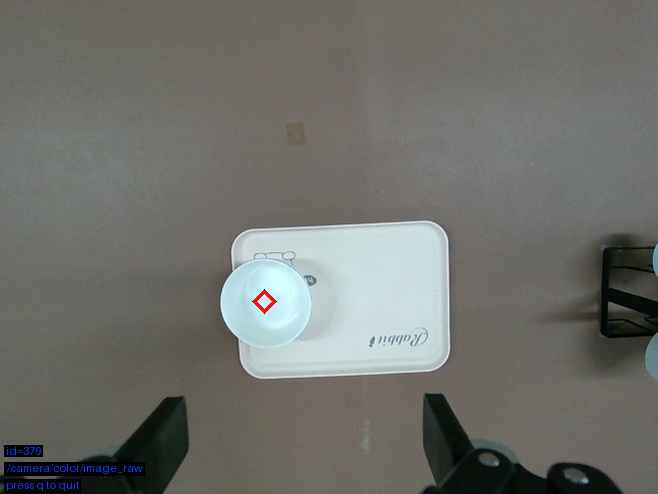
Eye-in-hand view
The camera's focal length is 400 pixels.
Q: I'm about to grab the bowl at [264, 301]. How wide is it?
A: 0.119 m
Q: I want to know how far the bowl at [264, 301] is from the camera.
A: 0.563 m
